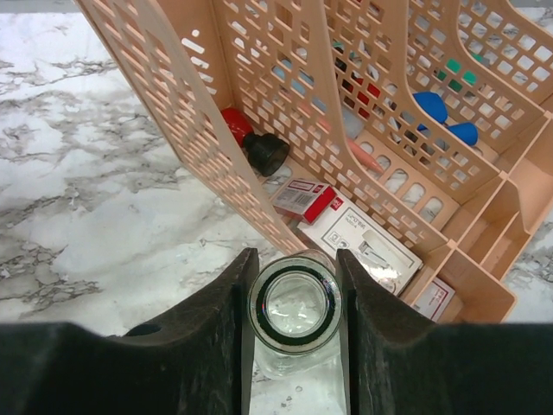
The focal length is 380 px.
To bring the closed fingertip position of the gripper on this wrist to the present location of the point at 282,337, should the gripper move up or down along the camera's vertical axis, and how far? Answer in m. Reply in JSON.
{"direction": "down", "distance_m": 0.020}

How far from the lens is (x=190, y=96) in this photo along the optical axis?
195mm

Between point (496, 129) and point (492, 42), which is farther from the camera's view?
point (492, 42)

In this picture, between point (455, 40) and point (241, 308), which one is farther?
point (455, 40)

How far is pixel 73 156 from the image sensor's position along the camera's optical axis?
0.41m

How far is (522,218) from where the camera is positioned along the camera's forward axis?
1.052 ft

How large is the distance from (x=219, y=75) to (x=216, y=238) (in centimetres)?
15.4

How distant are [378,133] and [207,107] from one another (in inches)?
10.02

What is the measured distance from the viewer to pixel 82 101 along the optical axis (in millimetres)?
431

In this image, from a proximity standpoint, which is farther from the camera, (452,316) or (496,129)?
(496,129)

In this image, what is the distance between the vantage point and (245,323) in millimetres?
112

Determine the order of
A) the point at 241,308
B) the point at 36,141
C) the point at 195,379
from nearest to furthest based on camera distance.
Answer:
the point at 195,379, the point at 241,308, the point at 36,141

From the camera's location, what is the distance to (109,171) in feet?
1.33

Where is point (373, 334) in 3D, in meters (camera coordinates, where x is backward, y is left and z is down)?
(-0.066, -0.018, 0.023)

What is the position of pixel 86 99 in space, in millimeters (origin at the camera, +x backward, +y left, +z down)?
(-431, 206, -118)

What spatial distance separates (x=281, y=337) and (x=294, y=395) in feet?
0.85

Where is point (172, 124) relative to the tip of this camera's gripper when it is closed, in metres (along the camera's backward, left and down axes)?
(-0.142, 0.087, -0.082)

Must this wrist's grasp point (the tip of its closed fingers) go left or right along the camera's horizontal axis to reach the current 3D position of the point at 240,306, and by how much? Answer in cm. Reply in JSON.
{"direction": "left", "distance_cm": 2.0}

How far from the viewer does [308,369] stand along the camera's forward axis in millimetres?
344

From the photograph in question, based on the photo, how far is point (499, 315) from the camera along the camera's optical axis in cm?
27.8

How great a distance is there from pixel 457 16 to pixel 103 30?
282 mm

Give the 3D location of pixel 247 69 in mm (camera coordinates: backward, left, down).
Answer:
(-317, 23, -115)

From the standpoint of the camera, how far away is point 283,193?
1.230ft

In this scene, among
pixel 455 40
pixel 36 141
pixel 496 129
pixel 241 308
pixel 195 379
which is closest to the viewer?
pixel 195 379

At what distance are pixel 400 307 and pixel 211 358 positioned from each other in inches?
1.70

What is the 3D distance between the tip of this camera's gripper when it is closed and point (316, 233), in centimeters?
19.3

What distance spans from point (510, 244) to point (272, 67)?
0.28 meters
